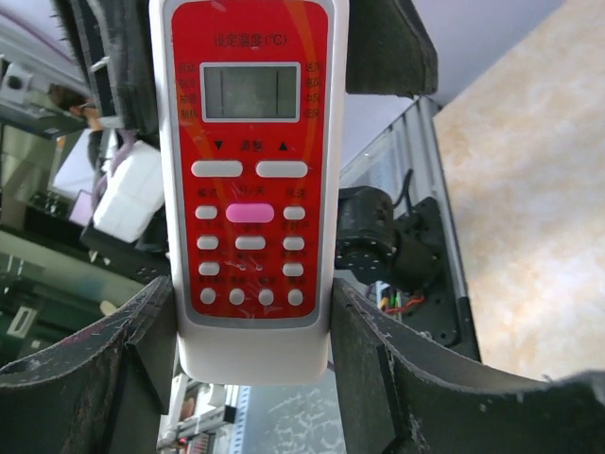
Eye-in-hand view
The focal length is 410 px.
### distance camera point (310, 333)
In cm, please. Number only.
13.6

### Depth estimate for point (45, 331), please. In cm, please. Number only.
450.9

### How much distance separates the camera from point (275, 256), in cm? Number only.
12.5

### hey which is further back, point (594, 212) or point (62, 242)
point (62, 242)

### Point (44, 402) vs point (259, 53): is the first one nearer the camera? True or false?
true

